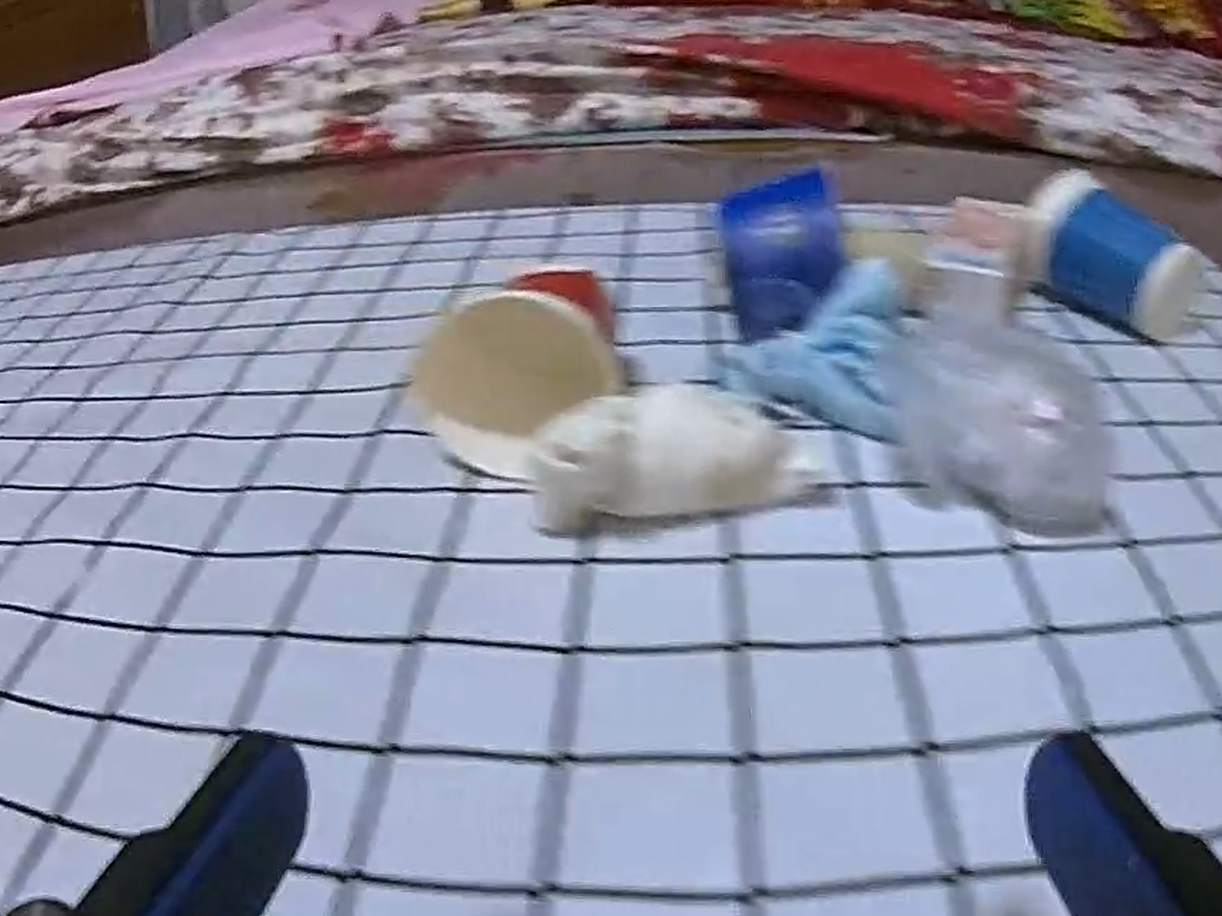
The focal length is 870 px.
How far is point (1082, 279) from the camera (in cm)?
39.0
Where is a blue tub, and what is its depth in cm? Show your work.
Location: (780, 245)
Edges: (723, 266), (844, 242)
Size in pixels = sqrt((844 - 723)^2 + (266 - 242)^2) = 123 px
Real size ≈ 4.9 cm
Depth = focal length * real size / size in pixels = 870 * 4.9 / 123 = 34.7 cm
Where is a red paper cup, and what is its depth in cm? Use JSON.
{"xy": [523, 358], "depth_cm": 28.4}
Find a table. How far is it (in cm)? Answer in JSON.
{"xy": [686, 726], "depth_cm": 21.1}
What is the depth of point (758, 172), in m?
0.60
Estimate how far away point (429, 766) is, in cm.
20.1
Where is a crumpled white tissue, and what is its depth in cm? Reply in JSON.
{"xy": [664, 458], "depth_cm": 26.2}
